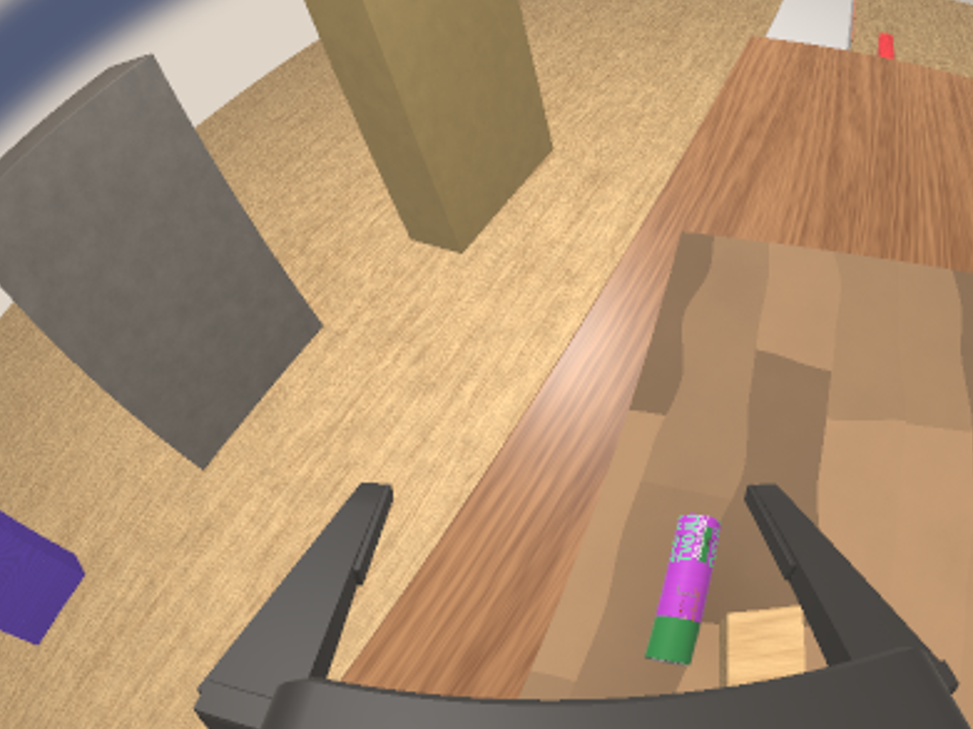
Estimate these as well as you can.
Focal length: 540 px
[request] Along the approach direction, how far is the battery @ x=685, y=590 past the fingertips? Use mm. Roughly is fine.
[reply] 69
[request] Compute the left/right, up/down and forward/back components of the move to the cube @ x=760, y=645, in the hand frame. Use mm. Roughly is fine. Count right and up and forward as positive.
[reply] (83, -113, 34)
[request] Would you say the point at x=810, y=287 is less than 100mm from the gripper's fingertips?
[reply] No.
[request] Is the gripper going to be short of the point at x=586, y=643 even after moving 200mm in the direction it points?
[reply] No.
